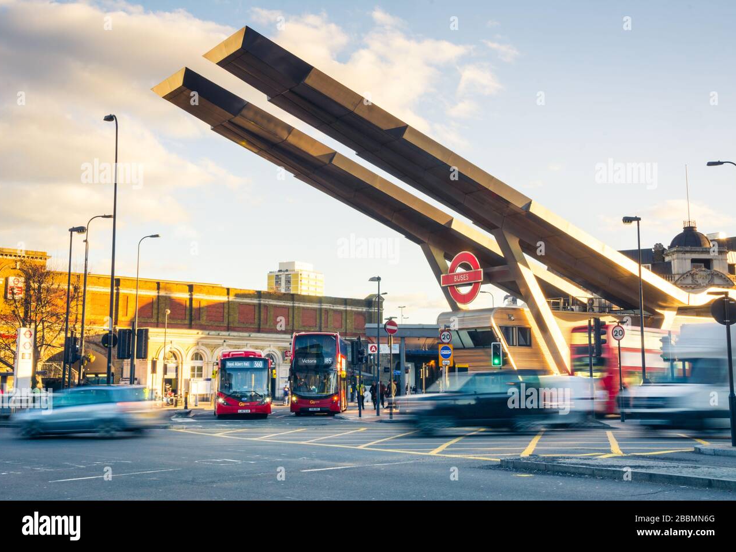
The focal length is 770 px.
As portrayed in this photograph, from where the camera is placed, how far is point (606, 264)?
43963mm

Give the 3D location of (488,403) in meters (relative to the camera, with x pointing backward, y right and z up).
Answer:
(-21.55, 3.40, -3.60)

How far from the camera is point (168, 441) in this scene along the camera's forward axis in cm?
1971

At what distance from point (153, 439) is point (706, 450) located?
44.2 feet

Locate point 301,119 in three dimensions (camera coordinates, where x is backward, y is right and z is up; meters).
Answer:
(-38.03, -3.30, 7.79)

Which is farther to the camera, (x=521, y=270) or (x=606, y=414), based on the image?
(x=521, y=270)

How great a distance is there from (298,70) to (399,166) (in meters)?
8.33

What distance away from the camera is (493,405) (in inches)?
846

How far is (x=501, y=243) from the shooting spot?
4325 centimetres

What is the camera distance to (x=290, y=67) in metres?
33.8

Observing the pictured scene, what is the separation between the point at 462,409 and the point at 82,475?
11.9 metres

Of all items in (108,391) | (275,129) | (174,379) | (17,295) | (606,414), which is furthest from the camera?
(174,379)

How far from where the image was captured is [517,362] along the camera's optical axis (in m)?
45.8

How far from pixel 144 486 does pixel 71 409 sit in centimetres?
1133

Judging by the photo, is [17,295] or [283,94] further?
[17,295]

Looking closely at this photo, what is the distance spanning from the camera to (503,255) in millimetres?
44684

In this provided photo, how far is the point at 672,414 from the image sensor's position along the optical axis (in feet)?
65.7

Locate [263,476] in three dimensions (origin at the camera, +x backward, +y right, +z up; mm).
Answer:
(-11844, -1617, -3104)

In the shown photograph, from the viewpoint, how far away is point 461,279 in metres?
46.0

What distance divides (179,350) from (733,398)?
5637cm

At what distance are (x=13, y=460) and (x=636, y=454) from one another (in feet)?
39.4

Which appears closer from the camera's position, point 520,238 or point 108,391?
point 108,391

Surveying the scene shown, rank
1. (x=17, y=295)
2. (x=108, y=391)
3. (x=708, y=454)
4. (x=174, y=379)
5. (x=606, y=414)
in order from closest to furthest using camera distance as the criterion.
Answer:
(x=708, y=454), (x=108, y=391), (x=606, y=414), (x=17, y=295), (x=174, y=379)
